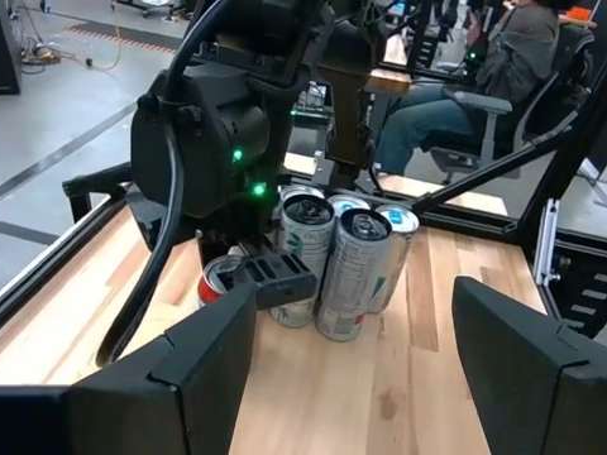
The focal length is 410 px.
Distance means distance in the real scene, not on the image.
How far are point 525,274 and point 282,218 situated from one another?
20.43 inches

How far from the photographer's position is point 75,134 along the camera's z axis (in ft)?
9.292

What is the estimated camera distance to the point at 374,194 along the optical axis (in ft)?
2.765

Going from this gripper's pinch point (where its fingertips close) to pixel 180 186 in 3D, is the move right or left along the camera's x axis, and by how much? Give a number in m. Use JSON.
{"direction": "left", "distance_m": 0.078}

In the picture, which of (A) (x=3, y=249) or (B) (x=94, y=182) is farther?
(A) (x=3, y=249)

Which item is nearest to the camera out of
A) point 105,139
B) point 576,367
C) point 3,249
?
point 576,367

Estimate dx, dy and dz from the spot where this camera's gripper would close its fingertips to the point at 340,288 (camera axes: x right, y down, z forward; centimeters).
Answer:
(2.9, 4.6, 33.0)

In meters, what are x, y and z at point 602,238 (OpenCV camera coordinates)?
(0.615, 0.022, 0.828)

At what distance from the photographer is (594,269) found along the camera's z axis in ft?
2.610

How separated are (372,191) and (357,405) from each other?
50.1 centimetres

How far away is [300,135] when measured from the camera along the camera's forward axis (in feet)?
9.670

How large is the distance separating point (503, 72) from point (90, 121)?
2.730 m

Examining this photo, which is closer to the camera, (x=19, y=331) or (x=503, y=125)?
(x=19, y=331)

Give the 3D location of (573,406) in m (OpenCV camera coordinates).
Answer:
(0.041, 0.027, 0.061)

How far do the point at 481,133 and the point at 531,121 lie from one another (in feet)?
1.260

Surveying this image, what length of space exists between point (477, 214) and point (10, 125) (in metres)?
3.157

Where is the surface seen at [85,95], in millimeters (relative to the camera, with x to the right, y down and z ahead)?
(-1791, -1084, 3363)

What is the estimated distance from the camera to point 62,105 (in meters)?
3.181

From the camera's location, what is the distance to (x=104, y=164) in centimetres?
256.0

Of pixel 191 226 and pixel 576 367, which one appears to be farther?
pixel 191 226

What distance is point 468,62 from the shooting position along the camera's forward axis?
74.38 inches

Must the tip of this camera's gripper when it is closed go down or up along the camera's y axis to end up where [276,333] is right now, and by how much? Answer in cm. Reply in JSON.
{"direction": "down", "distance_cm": 10.6}

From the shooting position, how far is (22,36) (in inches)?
152.75

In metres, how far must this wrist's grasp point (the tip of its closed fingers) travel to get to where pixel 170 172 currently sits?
0.156

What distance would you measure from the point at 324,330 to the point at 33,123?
125.82 inches

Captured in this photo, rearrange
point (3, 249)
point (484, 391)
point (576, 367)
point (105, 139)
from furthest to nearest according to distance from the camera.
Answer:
1. point (105, 139)
2. point (3, 249)
3. point (484, 391)
4. point (576, 367)

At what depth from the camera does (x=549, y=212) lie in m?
0.740
